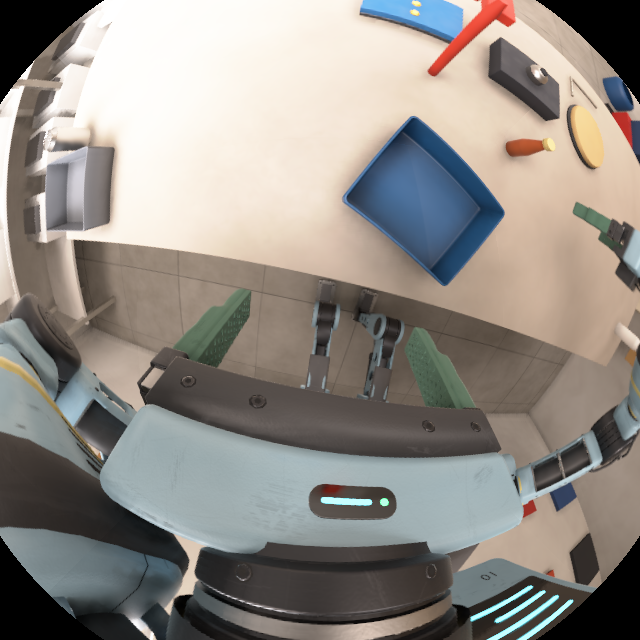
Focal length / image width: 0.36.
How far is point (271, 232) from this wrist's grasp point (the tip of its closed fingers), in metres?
0.309

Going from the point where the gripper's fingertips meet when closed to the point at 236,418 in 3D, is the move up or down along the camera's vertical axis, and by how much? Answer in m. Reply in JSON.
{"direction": "down", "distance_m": 0.023}

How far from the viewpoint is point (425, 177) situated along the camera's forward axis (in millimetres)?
326

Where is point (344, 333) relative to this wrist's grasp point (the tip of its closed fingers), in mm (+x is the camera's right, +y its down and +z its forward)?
(133, 77, 1187)

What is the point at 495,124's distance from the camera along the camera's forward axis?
24.6 cm

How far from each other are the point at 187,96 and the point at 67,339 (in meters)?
0.478

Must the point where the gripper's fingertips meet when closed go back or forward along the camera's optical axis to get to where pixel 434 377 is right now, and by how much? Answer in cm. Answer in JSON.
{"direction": "back", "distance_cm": 4.2}

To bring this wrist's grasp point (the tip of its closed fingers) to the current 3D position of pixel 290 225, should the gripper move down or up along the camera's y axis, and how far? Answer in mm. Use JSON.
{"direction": "up", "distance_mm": 170}

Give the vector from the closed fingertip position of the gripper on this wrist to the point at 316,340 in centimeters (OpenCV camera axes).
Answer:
(-2.0, 6.5, 60.0)

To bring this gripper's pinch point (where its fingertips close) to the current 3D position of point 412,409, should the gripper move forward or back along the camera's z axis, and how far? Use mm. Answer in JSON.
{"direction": "back", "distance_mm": 87}

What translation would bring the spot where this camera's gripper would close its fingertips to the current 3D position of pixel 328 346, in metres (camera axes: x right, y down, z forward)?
(0.019, 0.085, 0.597)

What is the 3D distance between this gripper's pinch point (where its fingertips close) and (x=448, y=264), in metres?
0.321

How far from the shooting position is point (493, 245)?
1.223ft

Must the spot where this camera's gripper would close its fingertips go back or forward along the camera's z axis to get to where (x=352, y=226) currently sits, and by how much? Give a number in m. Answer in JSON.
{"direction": "forward", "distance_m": 0.234}

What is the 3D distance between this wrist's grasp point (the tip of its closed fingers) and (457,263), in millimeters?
310

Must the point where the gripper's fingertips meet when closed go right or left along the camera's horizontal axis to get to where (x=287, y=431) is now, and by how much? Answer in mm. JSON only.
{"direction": "left", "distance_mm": 16}

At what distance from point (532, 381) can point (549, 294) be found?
6.232 ft

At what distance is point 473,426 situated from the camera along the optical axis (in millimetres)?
61

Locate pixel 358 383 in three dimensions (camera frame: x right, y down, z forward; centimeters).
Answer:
(26.2, 43.2, 152.8)

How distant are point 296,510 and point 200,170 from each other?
1.623ft
